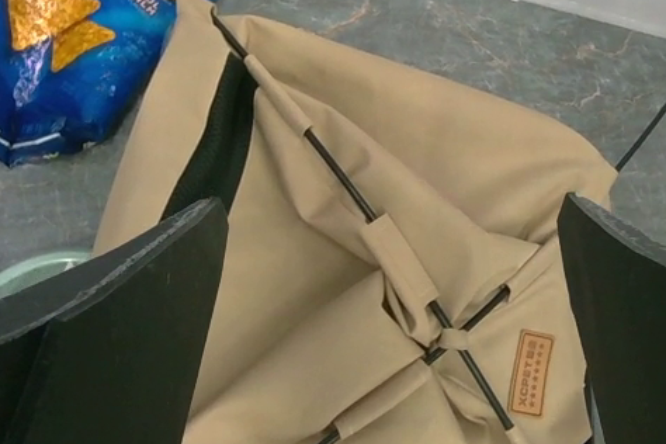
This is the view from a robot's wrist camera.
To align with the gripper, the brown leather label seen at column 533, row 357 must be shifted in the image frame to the left.
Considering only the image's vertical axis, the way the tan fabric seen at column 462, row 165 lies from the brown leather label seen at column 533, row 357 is up.
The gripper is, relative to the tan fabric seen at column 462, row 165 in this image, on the left.
